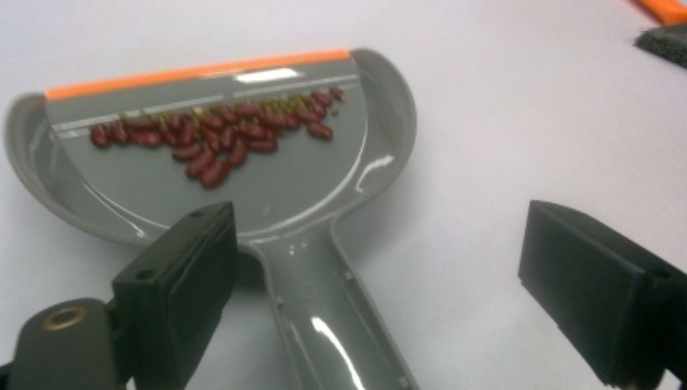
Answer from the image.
Point 373,308 is less than 19 centimeters from camera, true?
Answer: yep
Between the red beans located at 214,137 and point 53,341, which is nearer the lens?
Answer: point 53,341
From this vantage point, how far off is point 368,165?
Answer: roughly 19.2 centimeters
Identify whichever of point 180,262 and point 359,346 lies farther from the camera.
Answer: point 359,346
Can you see whether point 223,146 or point 648,50 is farther from the camera?
Answer: point 648,50
Report the point-to-point distance between the red beans located at 214,137 and point 648,50.
Answer: roughly 36.0 centimeters
I want to know how far point 368,165 is from point 180,262.
Answer: roughly 13.4 centimeters
